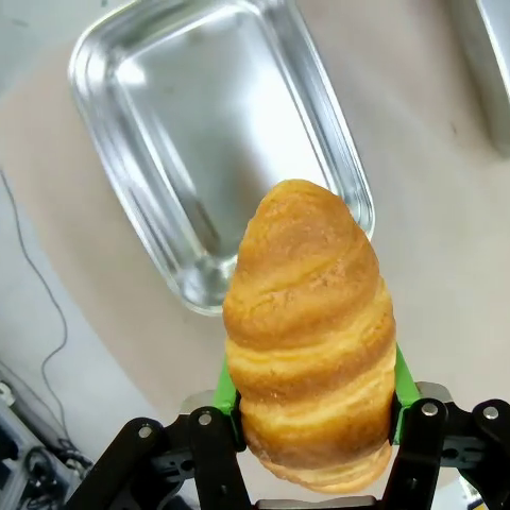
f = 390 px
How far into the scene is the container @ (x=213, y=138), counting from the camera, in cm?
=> 24.3 centimetres
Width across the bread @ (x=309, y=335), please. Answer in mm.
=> 51 millimetres
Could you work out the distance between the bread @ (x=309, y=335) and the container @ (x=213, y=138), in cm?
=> 18.2 centimetres
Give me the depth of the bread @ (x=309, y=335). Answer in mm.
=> 101 millimetres
